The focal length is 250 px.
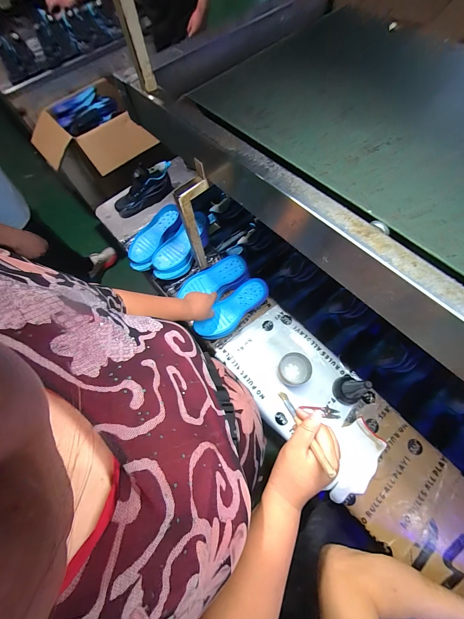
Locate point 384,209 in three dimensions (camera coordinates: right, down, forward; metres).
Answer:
(0.224, -0.147, 0.362)

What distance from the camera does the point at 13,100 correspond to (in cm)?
117.2

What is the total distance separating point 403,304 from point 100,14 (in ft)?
5.831

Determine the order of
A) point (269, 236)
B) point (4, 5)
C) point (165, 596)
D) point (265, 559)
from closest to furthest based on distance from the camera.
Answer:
point (165, 596) → point (265, 559) → point (269, 236) → point (4, 5)

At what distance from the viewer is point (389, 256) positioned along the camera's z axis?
32.6 cm

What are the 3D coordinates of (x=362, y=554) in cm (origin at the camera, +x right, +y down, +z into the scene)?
(24.3, 45.4, 45.8)

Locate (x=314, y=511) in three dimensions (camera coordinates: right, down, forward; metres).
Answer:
(0.241, 0.590, 0.721)

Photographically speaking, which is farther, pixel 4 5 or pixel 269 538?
pixel 4 5

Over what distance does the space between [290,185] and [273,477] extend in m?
0.418

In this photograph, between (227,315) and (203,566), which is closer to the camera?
(203,566)

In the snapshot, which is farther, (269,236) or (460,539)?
(269,236)

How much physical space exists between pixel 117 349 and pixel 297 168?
1.235 ft

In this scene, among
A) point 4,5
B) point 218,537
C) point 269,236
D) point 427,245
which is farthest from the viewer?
point 4,5

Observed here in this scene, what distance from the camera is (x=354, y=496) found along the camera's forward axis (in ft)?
1.881

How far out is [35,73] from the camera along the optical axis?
1134 millimetres

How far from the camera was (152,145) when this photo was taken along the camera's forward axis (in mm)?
1157

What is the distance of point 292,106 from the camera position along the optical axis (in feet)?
1.558

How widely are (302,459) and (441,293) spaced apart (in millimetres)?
267

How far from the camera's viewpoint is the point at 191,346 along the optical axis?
322 mm

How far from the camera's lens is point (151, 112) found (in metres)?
0.504

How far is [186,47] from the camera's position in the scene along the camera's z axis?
56.8 cm

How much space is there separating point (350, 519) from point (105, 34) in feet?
7.069

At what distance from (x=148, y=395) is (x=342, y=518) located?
2.538 ft
